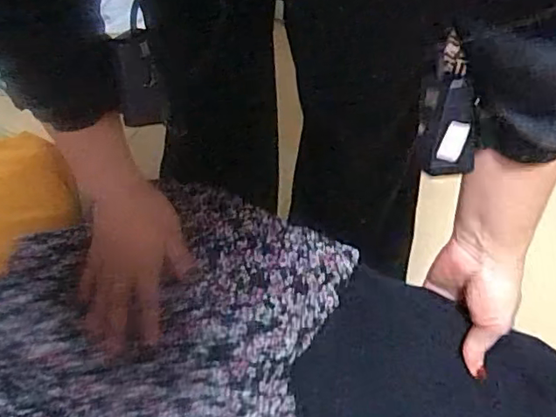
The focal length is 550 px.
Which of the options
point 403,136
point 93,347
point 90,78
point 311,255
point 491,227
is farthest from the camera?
point 403,136

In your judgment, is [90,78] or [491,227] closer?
[90,78]

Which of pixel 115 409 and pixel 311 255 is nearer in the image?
pixel 115 409

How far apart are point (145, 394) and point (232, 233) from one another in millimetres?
154

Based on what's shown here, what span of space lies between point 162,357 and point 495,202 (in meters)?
0.296

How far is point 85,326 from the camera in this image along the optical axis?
487mm

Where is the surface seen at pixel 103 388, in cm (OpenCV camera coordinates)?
(-14.6, 14.5, 47.1)

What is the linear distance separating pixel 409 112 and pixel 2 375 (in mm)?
493

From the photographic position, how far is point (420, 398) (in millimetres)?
511

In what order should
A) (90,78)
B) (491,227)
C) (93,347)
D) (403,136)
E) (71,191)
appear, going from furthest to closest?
1. (403,136)
2. (71,191)
3. (93,347)
4. (491,227)
5. (90,78)

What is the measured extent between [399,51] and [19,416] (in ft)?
1.558

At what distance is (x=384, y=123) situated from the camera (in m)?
0.678

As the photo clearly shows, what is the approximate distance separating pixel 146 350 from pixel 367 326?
0.656 feet

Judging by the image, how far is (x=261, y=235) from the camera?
0.533 m

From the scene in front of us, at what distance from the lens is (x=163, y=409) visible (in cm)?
46.7

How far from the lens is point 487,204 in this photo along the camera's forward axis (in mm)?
426

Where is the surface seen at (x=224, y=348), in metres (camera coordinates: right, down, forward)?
(-0.049, 0.116, 0.496)

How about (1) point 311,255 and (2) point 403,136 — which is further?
(2) point 403,136

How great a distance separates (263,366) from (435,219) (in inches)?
18.71

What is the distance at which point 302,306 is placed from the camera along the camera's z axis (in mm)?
521

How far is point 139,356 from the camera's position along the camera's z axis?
0.489 m

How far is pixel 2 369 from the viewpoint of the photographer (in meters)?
0.433

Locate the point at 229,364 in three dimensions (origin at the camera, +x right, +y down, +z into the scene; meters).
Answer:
(-0.044, 0.128, 0.492)
